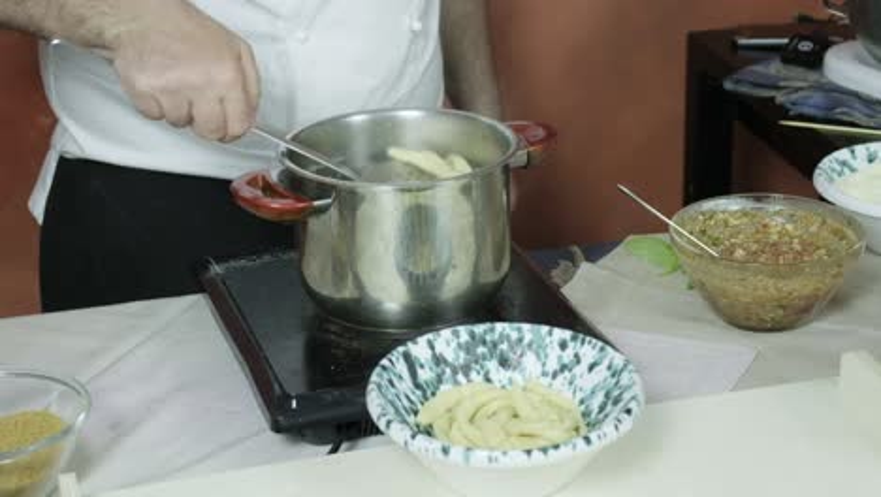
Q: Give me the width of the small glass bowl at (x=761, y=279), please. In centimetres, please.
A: 16
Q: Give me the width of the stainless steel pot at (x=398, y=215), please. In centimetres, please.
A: 24
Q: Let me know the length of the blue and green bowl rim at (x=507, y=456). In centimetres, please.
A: 21
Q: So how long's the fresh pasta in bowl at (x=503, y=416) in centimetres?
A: 14
